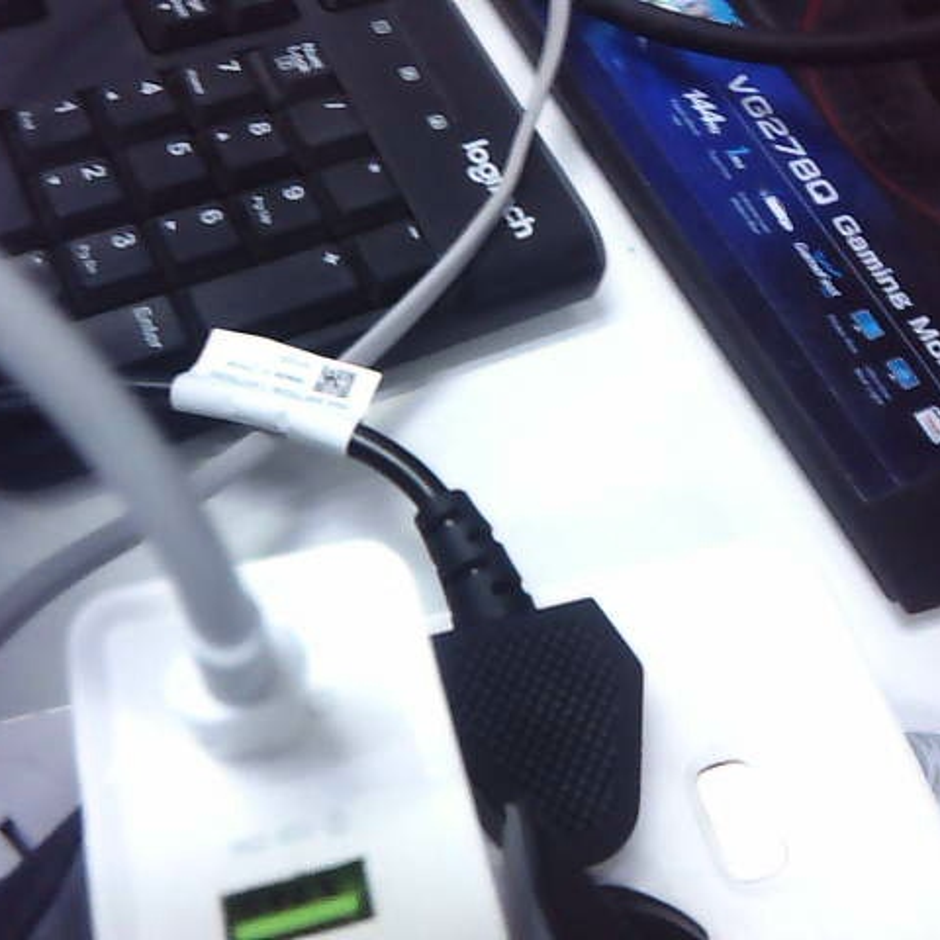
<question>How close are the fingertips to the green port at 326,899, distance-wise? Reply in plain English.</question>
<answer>Straight-line range from the fingertips to the green port at 326,899: 1.8cm.</answer>
